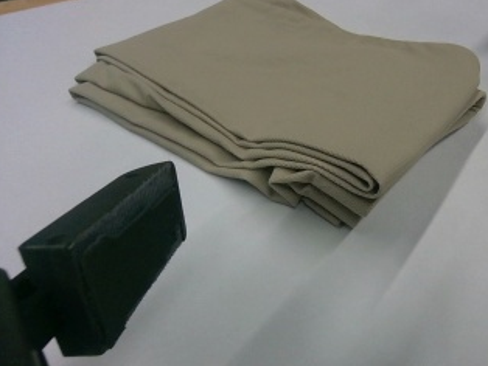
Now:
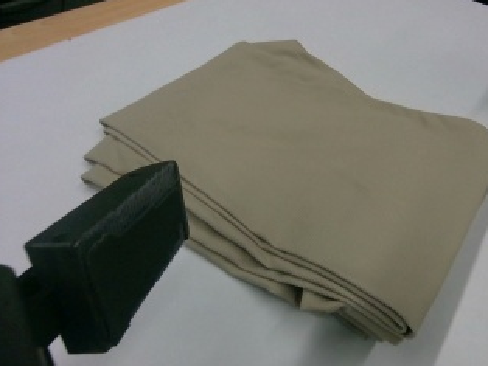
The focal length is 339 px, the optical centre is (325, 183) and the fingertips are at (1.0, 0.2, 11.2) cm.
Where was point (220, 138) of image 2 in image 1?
[209, 64]
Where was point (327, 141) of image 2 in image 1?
[311, 65]
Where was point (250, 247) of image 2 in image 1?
[227, 143]
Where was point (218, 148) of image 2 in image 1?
[206, 70]
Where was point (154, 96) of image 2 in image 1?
[150, 35]
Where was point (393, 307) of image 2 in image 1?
[359, 162]
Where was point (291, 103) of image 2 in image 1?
[279, 39]
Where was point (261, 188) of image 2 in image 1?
[244, 99]
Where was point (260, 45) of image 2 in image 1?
out of view
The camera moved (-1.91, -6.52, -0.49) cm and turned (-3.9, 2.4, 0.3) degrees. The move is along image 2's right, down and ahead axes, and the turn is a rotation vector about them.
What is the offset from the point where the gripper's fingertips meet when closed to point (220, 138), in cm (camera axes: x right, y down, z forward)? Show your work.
Same point in image 1: (209, 64)
Lens distortion: small
Without the rotation = (209, 64) rotated by (3.9, -2.4, -0.3) degrees = (189, 36)
Parallax in y = 36 − 138 = -102 px
Pixels from centre = 36 − 183 = -147 px
Depth = (focal length × move down − pixels from centre × move ahead) / parallax = (339 × (-6.52) − (-147) × (-0.49)) / (-102) = (-2210.28 − 72.03) / (-102) = -2282.31 / (-102) = 22.4 cm
Right of the camera = (x − centre x) × depth / focal length = (220 − 325) × 22.4 / 339 = -6.9 cm
Down from the camera = (y − centre y) × depth / focal length = (138 − 183) × 22.4 / 339 = -3.0 cm
From the fingertips = (right, down, depth) − fingertips = (-6.9, -3.0, 22.4) − (1.0, 0.2, 11.2) = (-7.9, -3.2, 11.2) cm
Between the fingers? no
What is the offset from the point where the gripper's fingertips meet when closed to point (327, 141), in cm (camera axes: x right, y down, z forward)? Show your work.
Same point in image 1: (311, 65)
Lens distortion: small
Without the rotation = (311, 65) rotated by (3.9, -2.4, -0.3) degrees = (295, 38)
Parallax in y = 38 − 141 = -103 px
Pixels from centre = 38 − 183 = -145 px
Depth = (focal length × move down − pixels from centre × move ahead) / parallax = (339 × (-6.52) − (-145) × (-0.49)) / (-103) = (-2210.28 − 71.05) / (-103) = -2281.33 / (-103) = 22.1 cm
Right of the camera = (x − centre x) × depth / focal length = (327 − 325) × 22.1 / 339 = 0.1 cm
Down from the camera = (y − centre y) × depth / focal length = (141 − 183) × 22.1 / 339 = -2.7 cm
From the fingertips = (right, down, depth) − fingertips = (0.1, -2.7, 22.1) − (1.0, 0.2, 11.2) = (-0.9, -2.9, 10.9) cm
Between the fingers? no
